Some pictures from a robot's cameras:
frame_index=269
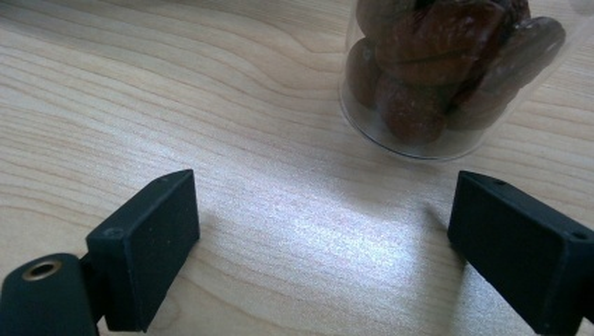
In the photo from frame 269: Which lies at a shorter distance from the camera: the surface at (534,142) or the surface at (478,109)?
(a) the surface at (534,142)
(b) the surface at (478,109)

(b)

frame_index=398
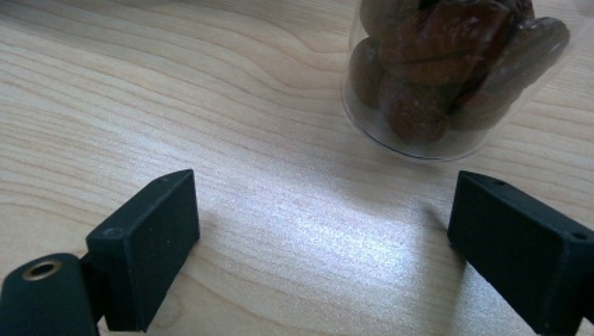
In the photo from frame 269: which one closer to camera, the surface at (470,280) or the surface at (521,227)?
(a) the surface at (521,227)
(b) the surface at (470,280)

(a)

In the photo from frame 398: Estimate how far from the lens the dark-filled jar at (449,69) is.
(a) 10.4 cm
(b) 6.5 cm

(a)

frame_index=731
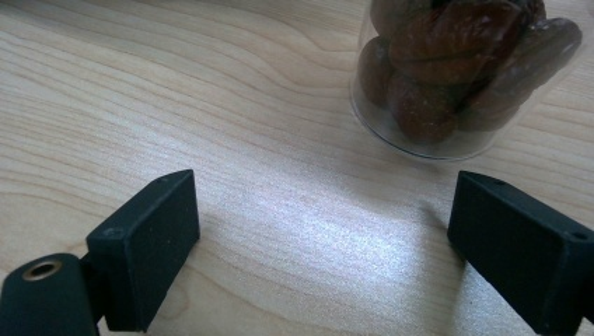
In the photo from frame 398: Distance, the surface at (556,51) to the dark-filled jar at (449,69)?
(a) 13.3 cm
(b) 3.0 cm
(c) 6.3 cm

(b)

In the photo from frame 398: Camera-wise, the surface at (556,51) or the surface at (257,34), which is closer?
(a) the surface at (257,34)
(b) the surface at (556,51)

(b)

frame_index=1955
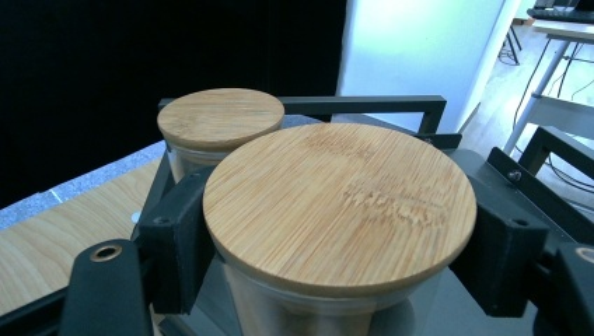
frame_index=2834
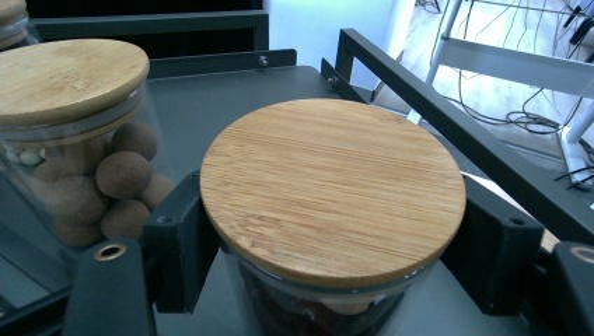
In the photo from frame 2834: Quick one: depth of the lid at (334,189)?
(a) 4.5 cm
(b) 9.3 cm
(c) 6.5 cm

(c)

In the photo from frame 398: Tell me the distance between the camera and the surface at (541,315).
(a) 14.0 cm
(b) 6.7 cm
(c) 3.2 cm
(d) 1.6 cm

(b)

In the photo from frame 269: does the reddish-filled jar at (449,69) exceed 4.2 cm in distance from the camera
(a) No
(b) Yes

(b)

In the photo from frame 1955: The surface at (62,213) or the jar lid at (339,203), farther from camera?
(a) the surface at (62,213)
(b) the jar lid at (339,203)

(a)

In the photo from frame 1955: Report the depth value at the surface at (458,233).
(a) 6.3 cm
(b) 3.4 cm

(a)

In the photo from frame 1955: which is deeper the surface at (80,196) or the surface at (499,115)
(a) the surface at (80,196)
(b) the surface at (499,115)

(b)

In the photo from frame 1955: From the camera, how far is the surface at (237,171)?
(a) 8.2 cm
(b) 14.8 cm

(a)

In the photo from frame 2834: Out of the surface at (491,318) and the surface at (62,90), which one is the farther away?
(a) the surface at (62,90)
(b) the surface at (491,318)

(b)

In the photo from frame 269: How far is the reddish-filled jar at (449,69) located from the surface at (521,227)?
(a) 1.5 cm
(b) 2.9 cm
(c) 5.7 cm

(c)

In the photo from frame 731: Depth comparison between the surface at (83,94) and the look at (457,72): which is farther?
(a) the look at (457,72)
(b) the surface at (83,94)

(b)

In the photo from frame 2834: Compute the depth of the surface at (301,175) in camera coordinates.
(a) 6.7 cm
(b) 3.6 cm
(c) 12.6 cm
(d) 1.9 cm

(a)

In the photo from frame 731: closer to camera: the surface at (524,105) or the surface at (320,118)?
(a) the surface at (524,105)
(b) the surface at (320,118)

(a)

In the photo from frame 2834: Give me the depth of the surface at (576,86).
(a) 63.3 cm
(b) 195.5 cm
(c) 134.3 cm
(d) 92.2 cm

(c)

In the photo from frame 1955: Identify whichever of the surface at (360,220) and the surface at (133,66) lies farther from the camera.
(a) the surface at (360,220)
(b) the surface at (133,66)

(b)

